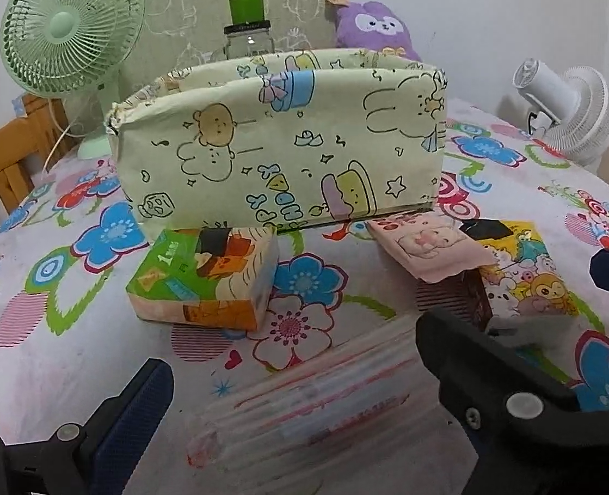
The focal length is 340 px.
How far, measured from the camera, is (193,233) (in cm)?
18.0

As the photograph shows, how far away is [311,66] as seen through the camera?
0.28 metres

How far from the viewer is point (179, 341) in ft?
0.50

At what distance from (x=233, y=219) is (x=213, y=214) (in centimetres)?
1.2

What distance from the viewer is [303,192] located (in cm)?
19.5

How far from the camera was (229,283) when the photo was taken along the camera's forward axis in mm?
147

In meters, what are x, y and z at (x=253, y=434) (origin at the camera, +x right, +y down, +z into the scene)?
(-0.020, 0.071, 0.113)

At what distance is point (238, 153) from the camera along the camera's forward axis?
173 millimetres

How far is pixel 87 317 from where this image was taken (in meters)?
0.17

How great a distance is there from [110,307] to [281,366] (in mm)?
113

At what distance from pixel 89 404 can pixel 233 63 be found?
28.2 centimetres

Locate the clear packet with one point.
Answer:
(317, 409)

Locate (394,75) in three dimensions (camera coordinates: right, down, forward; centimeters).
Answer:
(4.8, -9.2, 15.8)

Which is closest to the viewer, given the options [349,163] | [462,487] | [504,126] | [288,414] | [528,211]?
[462,487]

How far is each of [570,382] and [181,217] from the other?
0.732ft

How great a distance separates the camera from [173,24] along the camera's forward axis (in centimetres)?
48.0

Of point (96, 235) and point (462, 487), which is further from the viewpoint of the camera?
point (96, 235)

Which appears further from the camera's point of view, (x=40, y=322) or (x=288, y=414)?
(x=40, y=322)
